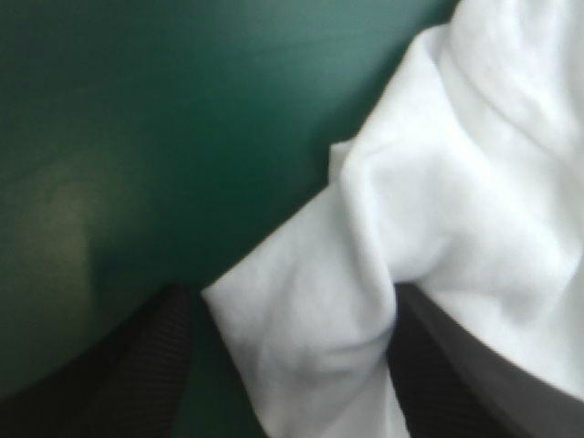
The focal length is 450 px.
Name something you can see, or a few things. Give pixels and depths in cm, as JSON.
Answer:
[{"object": "sleeve", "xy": [310, 338], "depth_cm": 10.9}]

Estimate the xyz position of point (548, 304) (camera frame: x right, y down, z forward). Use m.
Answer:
(0.068, 0.028, 0.119)

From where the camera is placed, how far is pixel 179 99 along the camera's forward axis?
10.5 centimetres

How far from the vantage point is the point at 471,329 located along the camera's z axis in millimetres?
120

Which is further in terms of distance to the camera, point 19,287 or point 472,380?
point 19,287

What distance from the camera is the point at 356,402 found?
4.84 inches

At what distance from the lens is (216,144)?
10.8cm

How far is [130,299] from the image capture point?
115mm

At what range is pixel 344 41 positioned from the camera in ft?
0.339

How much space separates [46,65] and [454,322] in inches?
4.12

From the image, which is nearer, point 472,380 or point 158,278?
point 472,380

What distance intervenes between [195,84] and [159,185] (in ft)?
0.084

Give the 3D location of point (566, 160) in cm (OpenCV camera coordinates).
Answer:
(6.8, -0.9, 11.2)

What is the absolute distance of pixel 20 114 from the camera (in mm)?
103

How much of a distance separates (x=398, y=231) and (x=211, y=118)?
0.053m

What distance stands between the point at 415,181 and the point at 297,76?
0.125 ft

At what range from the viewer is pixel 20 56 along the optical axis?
0.331 ft
